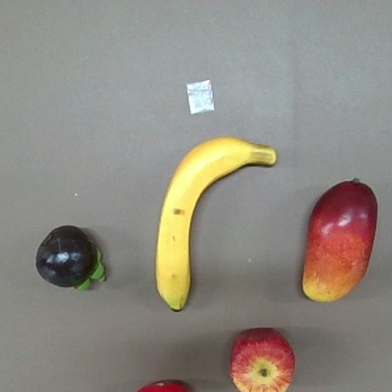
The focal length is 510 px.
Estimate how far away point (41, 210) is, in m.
0.540
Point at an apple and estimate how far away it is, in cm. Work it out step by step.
Position in the image: (261, 362)
Opposite edges: (230, 364), (294, 364)
Size in the image = 294 - 230 = 64 px
Physical size ~ 6.3 cm
Distance = focal length * physical size / size in the image = 510 * 6.3 / 64 = 50.2 cm
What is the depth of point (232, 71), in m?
0.500
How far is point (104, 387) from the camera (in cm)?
57.6
